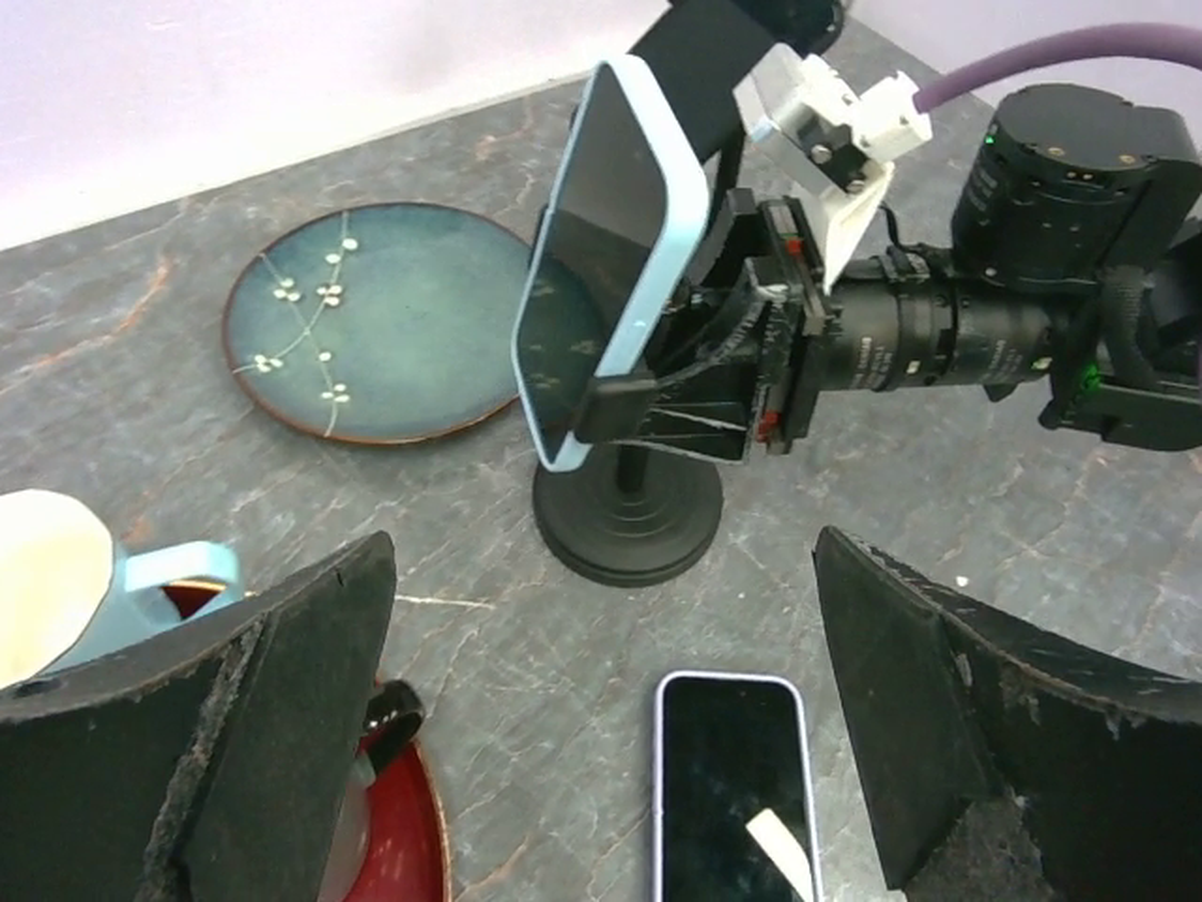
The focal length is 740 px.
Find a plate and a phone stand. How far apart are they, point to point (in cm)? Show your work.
Plate: pixel (367, 320), depth ≈ 49.0 cm
Phone stand: pixel (630, 525), depth ≈ 41.2 cm
Gap across the image ≈ 21.6 cm
Depth gap = 49.0 - 41.2 = 7.8 cm
Total distance = sqrt(gap across the image^2 + depth gap^2) = sqrt(21.6^2 + 7.8^2) = 23.0 cm
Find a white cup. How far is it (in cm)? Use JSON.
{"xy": [47, 583], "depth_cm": 27.1}
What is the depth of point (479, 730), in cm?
36.2
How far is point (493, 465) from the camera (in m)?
0.448
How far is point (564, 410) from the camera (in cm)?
28.2
